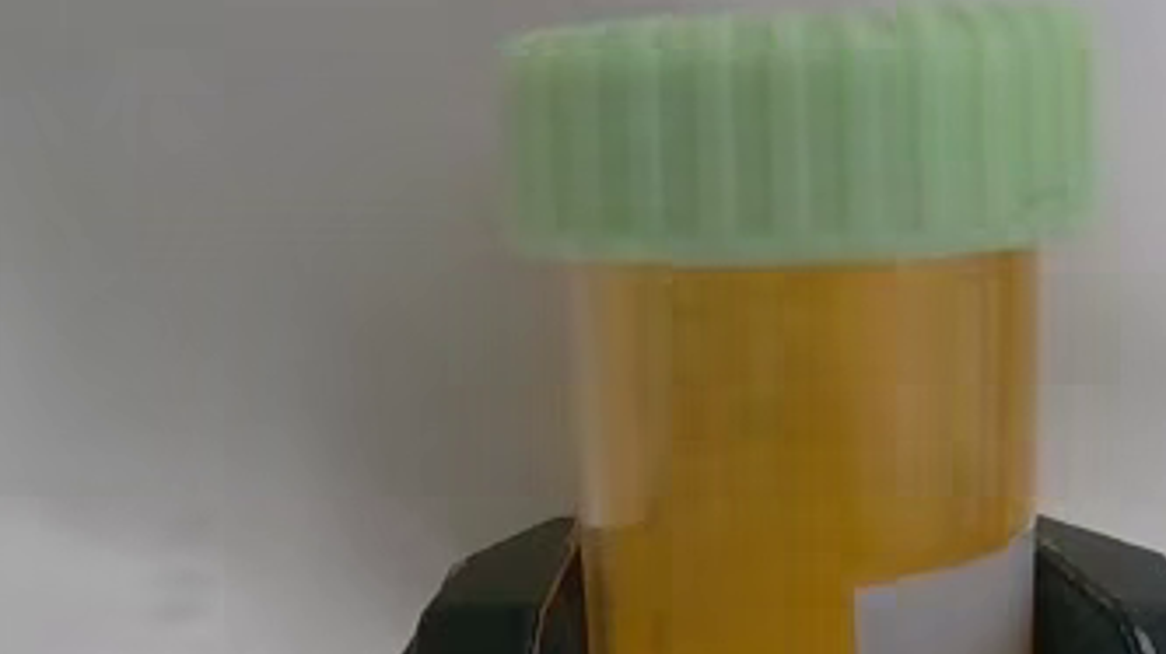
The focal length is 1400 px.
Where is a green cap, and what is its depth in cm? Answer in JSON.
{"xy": [926, 127], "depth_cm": 7.4}
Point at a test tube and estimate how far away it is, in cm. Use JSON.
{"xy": [800, 211], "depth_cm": 7.5}
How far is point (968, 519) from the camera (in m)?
0.083
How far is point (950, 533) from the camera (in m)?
0.082
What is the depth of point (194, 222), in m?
0.108
